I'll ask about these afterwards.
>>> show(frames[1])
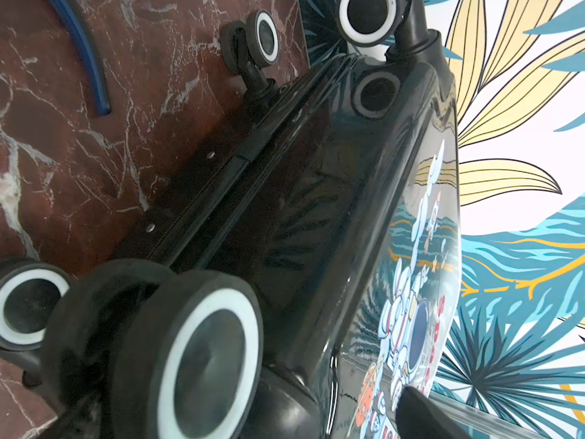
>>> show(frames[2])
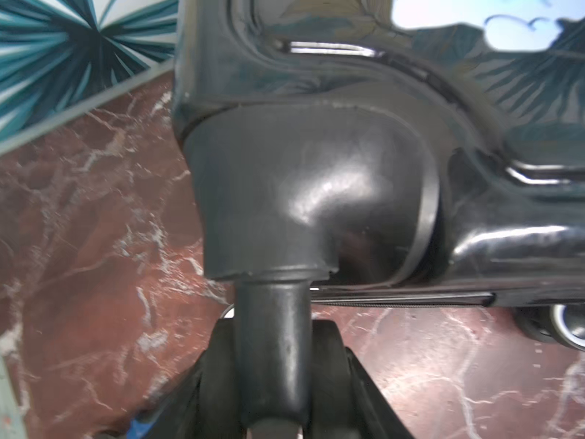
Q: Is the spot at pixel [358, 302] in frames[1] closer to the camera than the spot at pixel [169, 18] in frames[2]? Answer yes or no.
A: yes
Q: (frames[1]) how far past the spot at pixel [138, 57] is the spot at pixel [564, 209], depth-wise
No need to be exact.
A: about 252 mm
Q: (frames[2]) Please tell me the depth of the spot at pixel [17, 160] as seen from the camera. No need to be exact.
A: about 289 mm
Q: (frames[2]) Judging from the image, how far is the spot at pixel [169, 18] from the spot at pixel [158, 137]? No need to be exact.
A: about 156 mm
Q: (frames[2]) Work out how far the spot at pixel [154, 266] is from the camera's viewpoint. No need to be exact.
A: about 278 mm
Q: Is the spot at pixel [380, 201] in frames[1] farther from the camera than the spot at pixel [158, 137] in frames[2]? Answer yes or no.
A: no
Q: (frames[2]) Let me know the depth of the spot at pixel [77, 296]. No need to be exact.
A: about 262 mm
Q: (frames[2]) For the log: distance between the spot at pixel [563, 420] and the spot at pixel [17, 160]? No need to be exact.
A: about 701 mm
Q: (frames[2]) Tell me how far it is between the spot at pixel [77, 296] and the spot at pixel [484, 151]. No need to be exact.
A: about 367 mm
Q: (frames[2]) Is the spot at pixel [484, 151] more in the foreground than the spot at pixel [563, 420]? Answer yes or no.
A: yes
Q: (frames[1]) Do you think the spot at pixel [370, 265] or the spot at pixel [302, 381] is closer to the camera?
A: the spot at pixel [302, 381]
